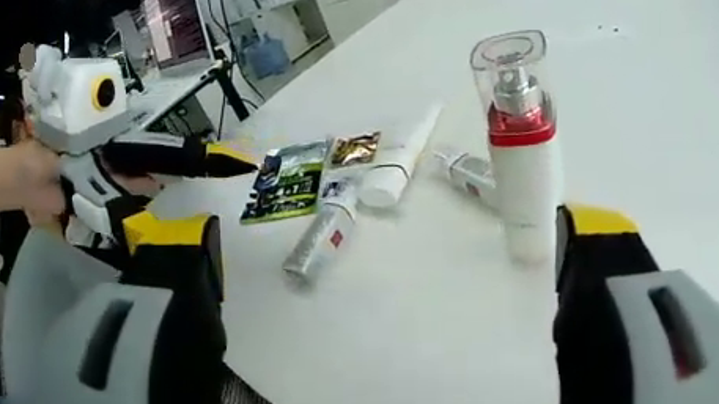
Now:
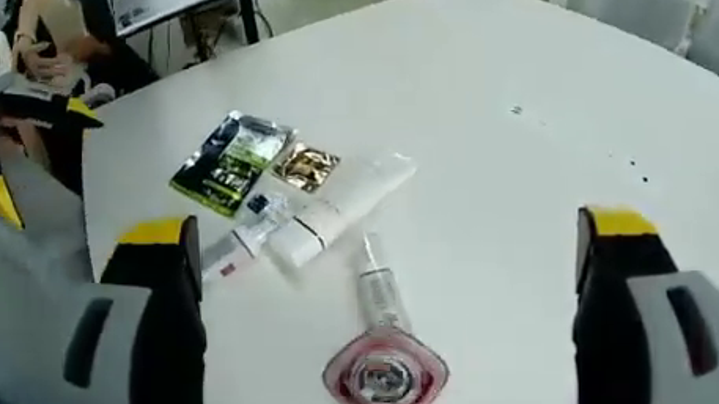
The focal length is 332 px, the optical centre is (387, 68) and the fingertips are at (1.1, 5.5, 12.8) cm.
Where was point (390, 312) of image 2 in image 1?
[487, 173]
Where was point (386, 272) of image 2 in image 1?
[466, 153]
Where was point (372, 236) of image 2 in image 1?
[440, 147]
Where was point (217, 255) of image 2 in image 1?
[321, 225]
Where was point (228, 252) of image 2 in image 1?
[329, 220]
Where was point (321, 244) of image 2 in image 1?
[404, 172]
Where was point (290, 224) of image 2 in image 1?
[369, 174]
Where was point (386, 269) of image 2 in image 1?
[465, 153]
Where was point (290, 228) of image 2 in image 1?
[372, 175]
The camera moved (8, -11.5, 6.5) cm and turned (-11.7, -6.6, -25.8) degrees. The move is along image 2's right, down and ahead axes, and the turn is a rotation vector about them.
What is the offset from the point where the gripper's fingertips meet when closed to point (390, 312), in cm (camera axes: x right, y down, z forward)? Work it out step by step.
Match in image 1: (487, 173)
Lens distortion: too large to triangulate
Depth ~ 20.3 cm
Right of the camera ~ 0.3 cm
Down from the camera ~ 18.7 cm
Offset = (right, down, depth) - fingertips = (0.3, 18.7, 20.3) - (1.1, 5.5, 12.8) = (-0.8, 13.2, 7.5) cm
Between the fingers? no
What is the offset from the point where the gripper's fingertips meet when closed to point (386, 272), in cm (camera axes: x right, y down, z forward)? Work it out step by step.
Match in image 1: (466, 153)
Lens distortion: too large to triangulate
Depth ~ 23.7 cm
Right of the camera ~ -0.1 cm
Down from the camera ~ 17.0 cm
Offset = (right, down, depth) - fingertips = (-0.1, 17.0, 23.7) - (1.1, 5.5, 12.8) = (-1.2, 11.5, 10.9) cm
Between the fingers? no
